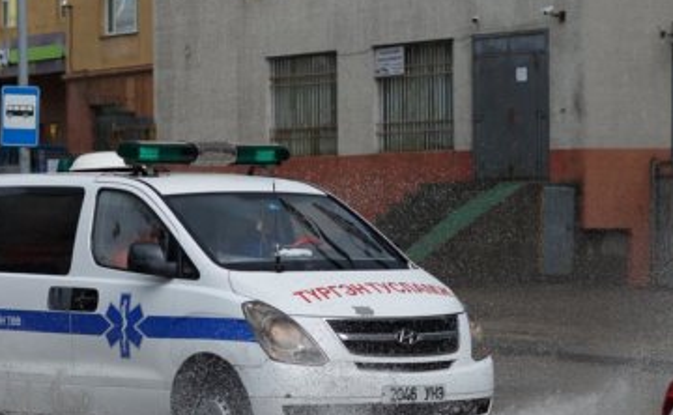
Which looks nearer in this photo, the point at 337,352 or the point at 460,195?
the point at 337,352

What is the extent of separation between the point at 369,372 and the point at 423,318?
0.59 meters

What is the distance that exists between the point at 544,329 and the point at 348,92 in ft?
48.5

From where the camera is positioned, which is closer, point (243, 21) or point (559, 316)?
point (559, 316)

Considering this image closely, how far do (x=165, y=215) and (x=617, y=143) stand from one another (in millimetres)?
22436

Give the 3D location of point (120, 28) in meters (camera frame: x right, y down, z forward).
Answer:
(-4.59, -3.80, 50.07)

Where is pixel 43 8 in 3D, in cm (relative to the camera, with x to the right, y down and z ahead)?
(-667, -455, 5362)

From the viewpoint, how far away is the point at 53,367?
50.0 ft

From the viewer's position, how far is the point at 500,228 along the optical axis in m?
36.6

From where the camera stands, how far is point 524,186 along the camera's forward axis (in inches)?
1448

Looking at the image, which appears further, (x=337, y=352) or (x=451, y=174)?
(x=451, y=174)

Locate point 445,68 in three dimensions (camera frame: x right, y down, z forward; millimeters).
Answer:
(1813, -2314, 39503)

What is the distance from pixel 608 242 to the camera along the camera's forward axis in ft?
120

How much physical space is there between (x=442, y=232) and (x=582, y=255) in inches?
88.5

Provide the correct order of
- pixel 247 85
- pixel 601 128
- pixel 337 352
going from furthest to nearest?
pixel 247 85 → pixel 601 128 → pixel 337 352

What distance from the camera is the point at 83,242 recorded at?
1536 cm

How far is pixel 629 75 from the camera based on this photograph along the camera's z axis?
36.9 metres

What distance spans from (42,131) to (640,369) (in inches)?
1311

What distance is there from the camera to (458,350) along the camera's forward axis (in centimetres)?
1472

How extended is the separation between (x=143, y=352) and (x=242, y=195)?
4.51ft

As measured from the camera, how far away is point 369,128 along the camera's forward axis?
41267mm

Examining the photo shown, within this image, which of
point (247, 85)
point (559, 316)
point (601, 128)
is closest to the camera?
point (559, 316)

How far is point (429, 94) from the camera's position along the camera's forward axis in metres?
39.9
